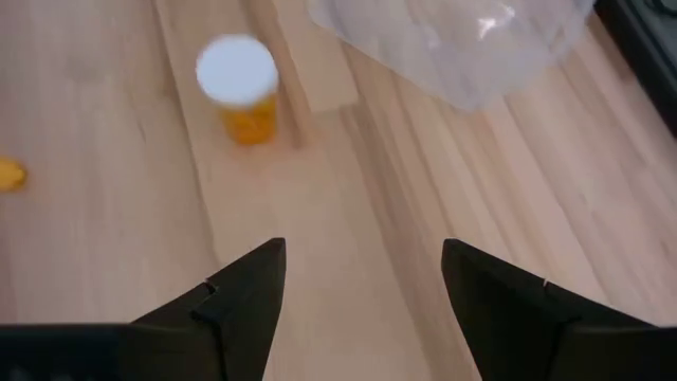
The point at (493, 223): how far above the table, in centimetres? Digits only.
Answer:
0.0
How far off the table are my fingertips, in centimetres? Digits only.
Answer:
13.2
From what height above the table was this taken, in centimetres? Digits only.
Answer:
24.0
